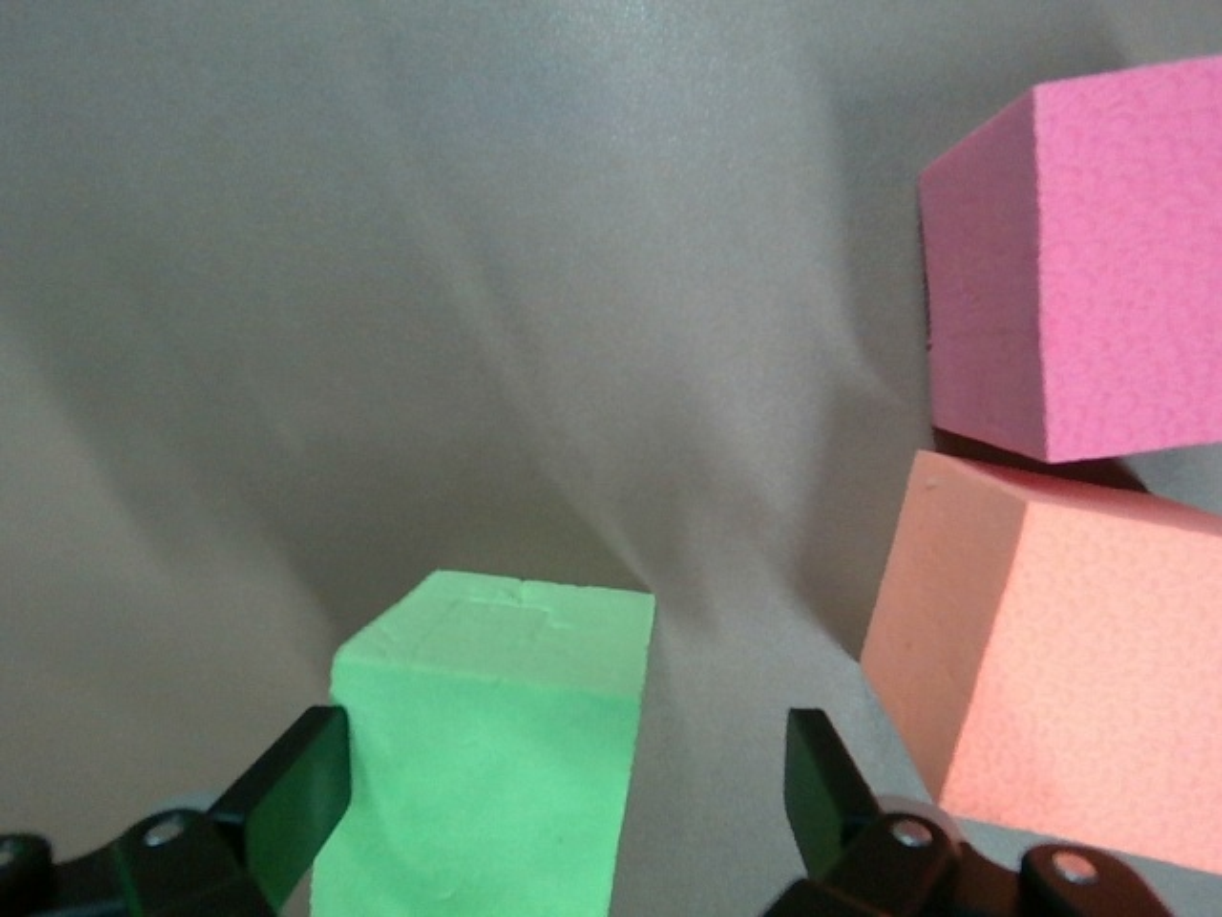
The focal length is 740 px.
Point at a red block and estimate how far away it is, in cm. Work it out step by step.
Location: (1089, 268)
Edge pixels: (1070, 79), (1070, 461)
Apparent size = 461 - 79 = 382 px
Real size ≈ 6.0 cm
Depth = focal length * real size / apparent size = 740 * 6.0 / 382 = 11.6 cm
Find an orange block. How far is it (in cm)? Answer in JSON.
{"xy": [1041, 652], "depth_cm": 12.5}
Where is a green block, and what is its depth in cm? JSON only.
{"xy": [489, 767], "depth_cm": 13.7}
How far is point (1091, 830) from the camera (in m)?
0.130
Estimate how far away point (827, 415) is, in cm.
18.2
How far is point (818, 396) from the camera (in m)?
0.182
